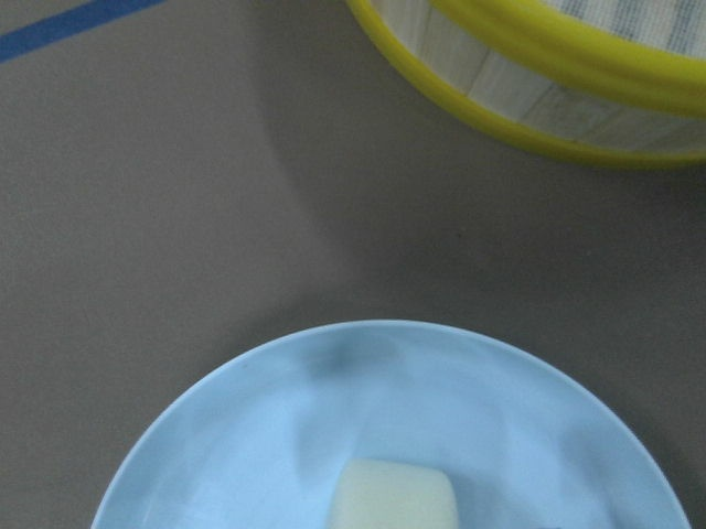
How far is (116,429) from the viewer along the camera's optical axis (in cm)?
17.6

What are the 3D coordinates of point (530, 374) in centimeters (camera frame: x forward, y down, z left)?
(15.5, 3.3, -5.3)

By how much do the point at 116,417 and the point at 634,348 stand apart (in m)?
0.177

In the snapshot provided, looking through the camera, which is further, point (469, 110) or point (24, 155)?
point (24, 155)

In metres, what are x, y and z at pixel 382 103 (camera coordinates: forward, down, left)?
(0.176, -0.056, -0.010)

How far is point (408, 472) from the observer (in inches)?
5.99

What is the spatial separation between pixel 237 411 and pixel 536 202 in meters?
0.121

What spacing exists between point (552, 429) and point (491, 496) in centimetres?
3.0

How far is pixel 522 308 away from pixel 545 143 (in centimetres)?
5.4

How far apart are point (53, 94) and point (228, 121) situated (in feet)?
0.210

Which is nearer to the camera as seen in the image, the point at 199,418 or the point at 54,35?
the point at 199,418

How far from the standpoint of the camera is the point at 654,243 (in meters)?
0.171

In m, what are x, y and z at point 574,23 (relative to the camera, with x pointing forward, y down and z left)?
(0.108, -0.052, -0.047)

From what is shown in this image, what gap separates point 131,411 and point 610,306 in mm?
167

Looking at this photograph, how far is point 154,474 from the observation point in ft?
0.529

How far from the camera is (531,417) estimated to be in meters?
0.162

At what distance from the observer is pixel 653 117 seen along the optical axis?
0.125m

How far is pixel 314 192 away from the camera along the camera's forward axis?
0.176m

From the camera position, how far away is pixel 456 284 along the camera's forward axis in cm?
17.4

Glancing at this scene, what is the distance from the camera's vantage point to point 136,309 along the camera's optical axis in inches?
6.98
